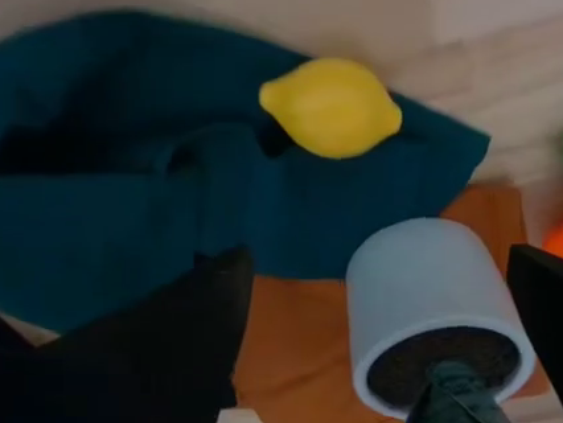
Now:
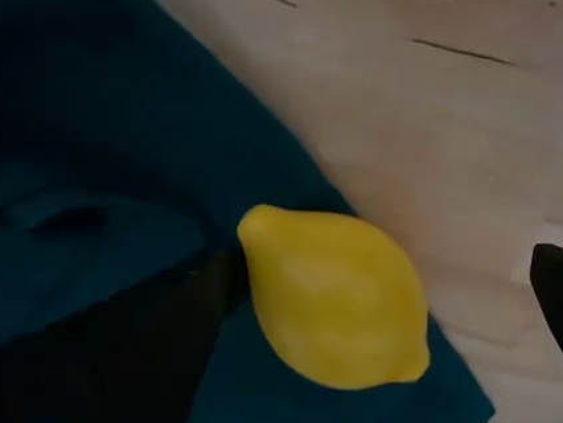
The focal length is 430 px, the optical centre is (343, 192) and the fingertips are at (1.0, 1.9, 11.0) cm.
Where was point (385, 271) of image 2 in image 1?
[350, 78]
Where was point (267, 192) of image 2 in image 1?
[263, 77]
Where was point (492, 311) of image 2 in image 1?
[442, 71]
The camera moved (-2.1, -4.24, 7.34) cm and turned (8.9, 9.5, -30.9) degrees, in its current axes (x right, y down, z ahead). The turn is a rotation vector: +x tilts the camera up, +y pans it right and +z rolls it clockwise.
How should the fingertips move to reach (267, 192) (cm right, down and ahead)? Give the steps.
In image 1: (263, 77)
Lens distortion: small
Without the rotation = (263, 77) rotated by (-8.9, -9.5, 30.9) degrees = (248, 98)
Shift in y = 98 − 192 = -94 px
Pixels from centre = 98 − 192 = -94 px
Depth = (focal length × move down − pixels from centre × move ahead) ÷ shift = (430 × (-4.24) − (-94) × 7.34) ÷ (-94) = (-1823.2 − (-689.96)) ÷ (-94) = -1133.24 ÷ (-94) = 12.1 cm
Right of the camera = (x − centre x) × depth ÷ focal length = (267 − 343) × 12.1 ÷ 430 = -2.1 cm
Down from the camera = (y − centre y) × depth ÷ focal length = (192 − 192) × 12.1 ÷ 430 = 0.0 cm
From the fingertips = (right, down, depth) − fingertips = (-2.1, 0.0, 12.1) − (1.0, 1.9, 11.0) = (-3.1, -1.9, 1.1) cm
Is that point where the fingertips would close? no
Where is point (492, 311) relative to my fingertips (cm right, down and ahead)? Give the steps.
In image 1: (442, 71)
Lens distortion: small
Without the rotation = (442, 71) rotated by (-8.9, -9.5, 30.9) degrees = (399, 186)
Shift in y = 186 − 311 = -125 px
Pixels from centre = 186 − 192 = -6 px
Depth = (focal length × move down − pixels from centre × move ahead) ÷ shift = (430 × (-4.24) − (-6) × 7.34) ÷ (-125) = (-1823.2 − (-44.04)) ÷ (-125) = -1779.16 ÷ (-125) = 14.2 cm
Right of the camera = (x − centre x) × depth ÷ focal length = (492 − 343) × 14.2 ÷ 430 = 4.9 cm
Down from the camera = (y − centre y) × depth ÷ focal length = (311 − 192) × 14.2 ÷ 430 = 3.9 cm
From the fingertips = (right, down, depth) − fingertips = (4.9, 3.9, 14.2) − (1.0, 1.9, 11.0) = (3.9, 2.0, 3.2) cm
Is that point where the fingertips would close? no
